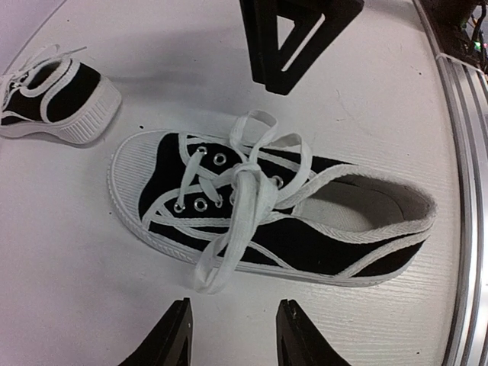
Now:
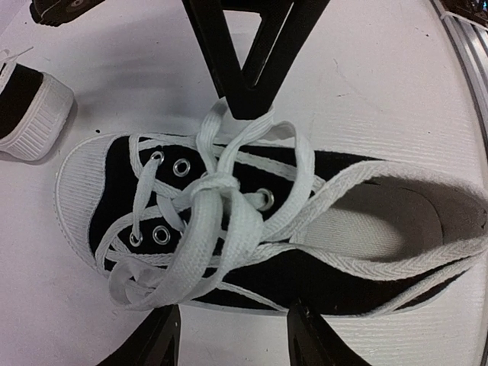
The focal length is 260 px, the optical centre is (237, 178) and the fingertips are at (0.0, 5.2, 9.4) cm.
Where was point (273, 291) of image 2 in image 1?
[277, 246]
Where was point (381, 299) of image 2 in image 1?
[351, 258]
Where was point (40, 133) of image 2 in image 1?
[93, 121]
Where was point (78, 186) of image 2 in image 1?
[132, 166]
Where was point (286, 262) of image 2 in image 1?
[287, 226]
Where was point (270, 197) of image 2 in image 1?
[280, 181]
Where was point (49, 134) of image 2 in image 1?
[100, 124]
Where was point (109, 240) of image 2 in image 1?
[156, 207]
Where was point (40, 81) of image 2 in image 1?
[98, 79]
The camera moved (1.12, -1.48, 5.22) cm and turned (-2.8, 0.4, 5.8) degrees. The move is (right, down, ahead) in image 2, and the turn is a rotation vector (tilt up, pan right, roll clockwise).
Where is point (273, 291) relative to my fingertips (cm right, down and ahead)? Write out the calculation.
Same point in image 1: (277, 246)
Lens distortion: too large to triangulate
Depth ≈ 9.5 cm
Right of the camera ≈ 1.4 cm
Down from the camera ≈ 4.4 cm
Offset = (right, down, depth) - fingertips = (1.4, 4.4, 9.5) - (0.0, 5.2, 9.4) = (1.4, -0.8, 0.1) cm
If I closed now, would that point be between the fingertips? yes
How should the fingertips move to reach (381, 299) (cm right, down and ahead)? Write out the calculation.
Same point in image 1: (351, 258)
Lens distortion: too large to triangulate
Depth ≈ 8.2 cm
Right of the camera ≈ 5.6 cm
Down from the camera ≈ 4.7 cm
Offset = (right, down, depth) - fingertips = (5.6, 4.7, 8.2) - (0.0, 5.2, 9.4) = (5.6, -0.5, -1.2) cm
If I closed now, would that point be between the fingertips? no
